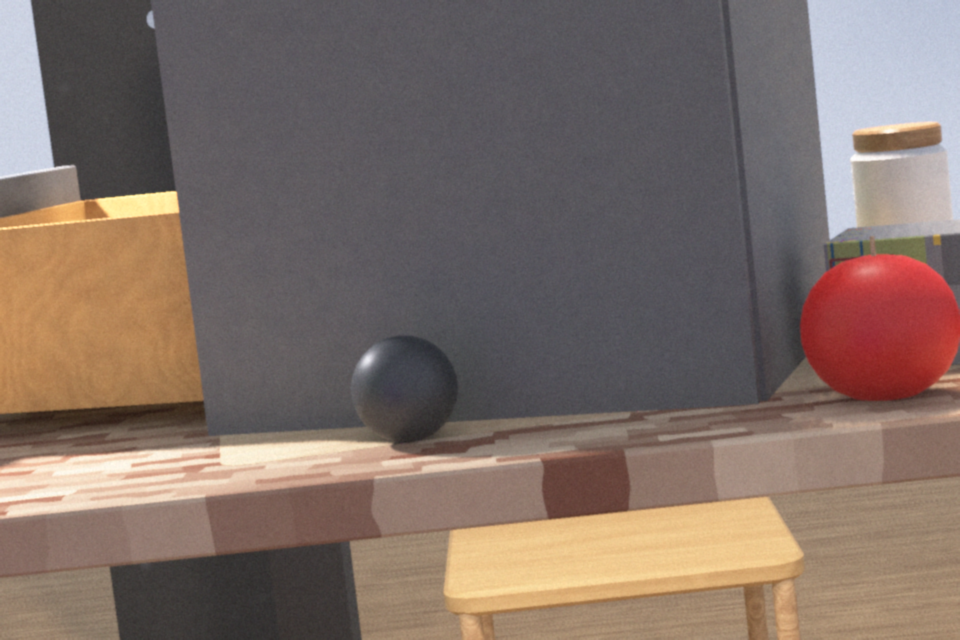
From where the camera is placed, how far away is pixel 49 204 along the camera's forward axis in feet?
4.771

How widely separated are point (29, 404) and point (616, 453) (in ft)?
1.382

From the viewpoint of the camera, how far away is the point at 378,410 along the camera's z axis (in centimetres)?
107.8

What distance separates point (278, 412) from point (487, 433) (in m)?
0.142

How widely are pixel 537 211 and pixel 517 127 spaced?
0.152ft

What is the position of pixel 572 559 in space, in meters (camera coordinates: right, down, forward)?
(0.116, 0.300, 2.591)

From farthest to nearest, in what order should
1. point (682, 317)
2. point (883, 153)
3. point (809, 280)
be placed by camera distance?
point (883, 153), point (809, 280), point (682, 317)

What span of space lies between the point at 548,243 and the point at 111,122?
2.748 m

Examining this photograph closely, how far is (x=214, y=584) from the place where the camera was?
3.858 meters

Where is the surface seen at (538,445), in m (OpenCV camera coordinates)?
(0.030, 0.064, 1.052)

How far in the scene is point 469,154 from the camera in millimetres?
1122

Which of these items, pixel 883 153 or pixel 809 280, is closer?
pixel 809 280

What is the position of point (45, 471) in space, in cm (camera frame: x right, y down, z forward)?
(-23.9, 8.3, 114.2)

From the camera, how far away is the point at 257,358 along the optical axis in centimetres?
117.8

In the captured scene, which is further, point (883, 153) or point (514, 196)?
point (883, 153)

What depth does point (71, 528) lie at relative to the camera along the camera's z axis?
3.347 ft

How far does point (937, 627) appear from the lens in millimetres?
3692

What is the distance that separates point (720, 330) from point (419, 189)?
18.2 centimetres

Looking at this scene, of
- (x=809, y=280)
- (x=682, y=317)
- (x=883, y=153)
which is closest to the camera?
(x=682, y=317)

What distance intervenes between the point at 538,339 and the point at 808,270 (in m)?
0.221

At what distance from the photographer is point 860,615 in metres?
3.820

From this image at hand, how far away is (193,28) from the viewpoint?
45.64 inches
